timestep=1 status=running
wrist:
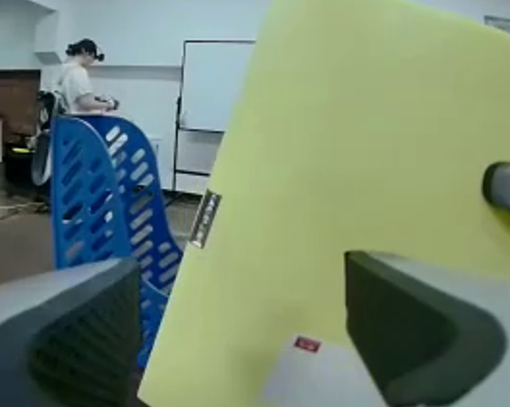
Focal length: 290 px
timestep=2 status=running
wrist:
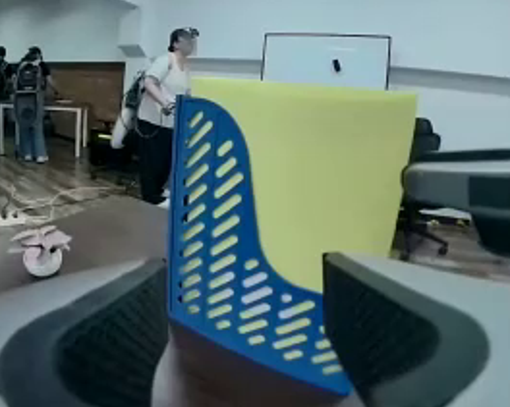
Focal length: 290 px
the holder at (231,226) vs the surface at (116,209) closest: holder at (231,226)
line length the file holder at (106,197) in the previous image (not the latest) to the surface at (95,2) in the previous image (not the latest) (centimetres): 355
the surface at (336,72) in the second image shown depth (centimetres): 235
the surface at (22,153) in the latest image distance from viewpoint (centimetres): 313
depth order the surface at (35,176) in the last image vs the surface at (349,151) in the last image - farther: surface at (35,176) in the last image
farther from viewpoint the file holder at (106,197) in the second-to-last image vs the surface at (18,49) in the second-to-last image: surface at (18,49) in the second-to-last image
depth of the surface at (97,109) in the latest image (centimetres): 373
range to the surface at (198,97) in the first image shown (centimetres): 258
